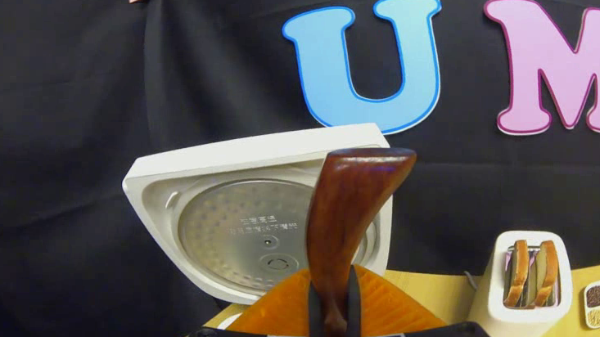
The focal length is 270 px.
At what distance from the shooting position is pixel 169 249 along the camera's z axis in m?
0.228

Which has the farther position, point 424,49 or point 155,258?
point 155,258

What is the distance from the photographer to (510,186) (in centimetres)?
39.7

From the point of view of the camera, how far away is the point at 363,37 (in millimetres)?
450

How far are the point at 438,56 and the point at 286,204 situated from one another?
42.3cm

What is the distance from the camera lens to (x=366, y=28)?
44.1 centimetres

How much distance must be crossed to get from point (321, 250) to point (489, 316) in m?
0.287

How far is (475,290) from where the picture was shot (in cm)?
36.2

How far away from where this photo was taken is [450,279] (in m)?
0.431

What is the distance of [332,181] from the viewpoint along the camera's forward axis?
0.267ft

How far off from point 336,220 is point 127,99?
795mm

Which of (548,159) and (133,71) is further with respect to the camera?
(133,71)

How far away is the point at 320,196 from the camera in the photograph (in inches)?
3.40

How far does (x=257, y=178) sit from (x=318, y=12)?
1.538 ft

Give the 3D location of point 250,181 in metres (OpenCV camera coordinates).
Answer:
(-0.037, 0.012, 0.190)

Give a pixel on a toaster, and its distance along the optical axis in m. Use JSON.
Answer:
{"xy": [527, 289], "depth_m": 0.194}

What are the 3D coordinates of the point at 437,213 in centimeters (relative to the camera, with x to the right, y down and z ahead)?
(28.8, 11.4, 49.7)

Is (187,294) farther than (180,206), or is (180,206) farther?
(187,294)
